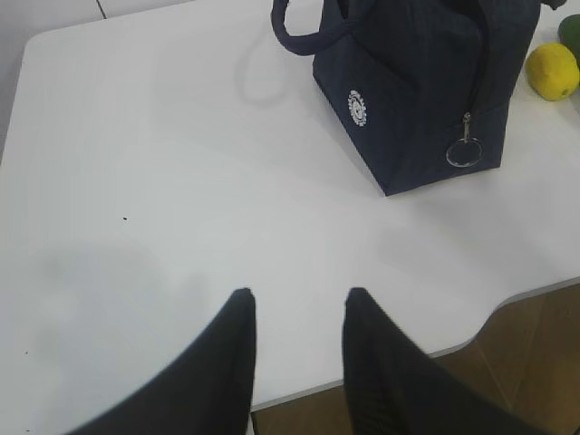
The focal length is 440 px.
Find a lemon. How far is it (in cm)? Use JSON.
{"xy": [553, 70], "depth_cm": 48.5}
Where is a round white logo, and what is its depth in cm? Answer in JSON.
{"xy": [357, 108], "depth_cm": 43.0}
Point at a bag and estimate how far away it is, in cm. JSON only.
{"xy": [415, 76], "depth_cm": 33.7}
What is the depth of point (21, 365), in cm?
35.5
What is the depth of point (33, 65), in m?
0.609
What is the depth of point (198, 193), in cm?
45.5
